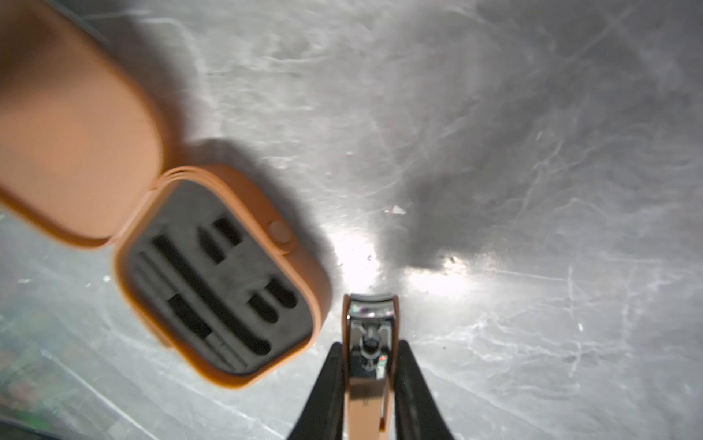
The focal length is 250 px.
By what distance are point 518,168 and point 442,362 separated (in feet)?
0.34

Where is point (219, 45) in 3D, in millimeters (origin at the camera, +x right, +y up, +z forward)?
(-62, 70, 109)

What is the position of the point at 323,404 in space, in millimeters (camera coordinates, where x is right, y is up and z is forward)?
(-10, -49, 69)

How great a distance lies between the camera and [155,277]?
0.14 metres

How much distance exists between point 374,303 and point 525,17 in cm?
10.6

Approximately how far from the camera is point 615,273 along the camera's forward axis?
10.7 centimetres

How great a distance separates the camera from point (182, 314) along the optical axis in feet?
0.46

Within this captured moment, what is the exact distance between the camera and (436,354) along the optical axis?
5.41 inches

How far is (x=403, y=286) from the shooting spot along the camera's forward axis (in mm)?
129

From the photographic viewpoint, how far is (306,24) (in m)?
0.10

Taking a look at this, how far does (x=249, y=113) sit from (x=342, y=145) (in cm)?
4.7

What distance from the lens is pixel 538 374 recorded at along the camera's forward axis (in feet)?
0.42

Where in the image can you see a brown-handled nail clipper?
(371, 324)

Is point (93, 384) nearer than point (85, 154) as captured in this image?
No

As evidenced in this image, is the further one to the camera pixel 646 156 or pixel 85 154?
pixel 85 154

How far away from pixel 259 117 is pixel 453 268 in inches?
4.51

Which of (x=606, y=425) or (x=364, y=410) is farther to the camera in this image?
(x=606, y=425)

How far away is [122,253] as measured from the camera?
131mm
